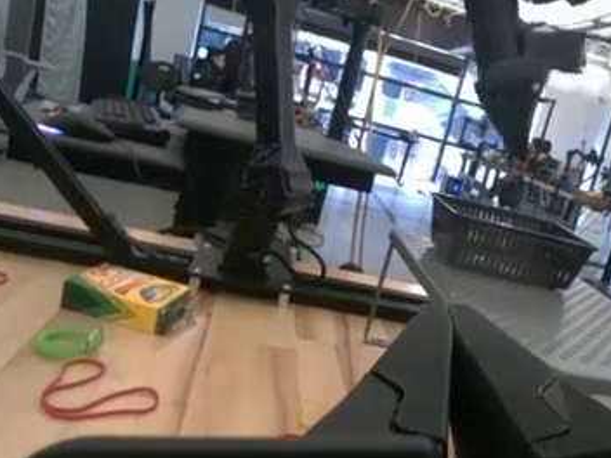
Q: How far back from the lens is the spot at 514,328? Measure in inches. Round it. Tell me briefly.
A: Roughly 15 inches from the viewpoint.
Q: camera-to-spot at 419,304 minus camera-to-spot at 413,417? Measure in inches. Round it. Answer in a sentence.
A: The spot at 419,304 sits 28 inches further back.
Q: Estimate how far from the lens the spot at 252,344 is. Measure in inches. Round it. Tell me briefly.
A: Around 23 inches.
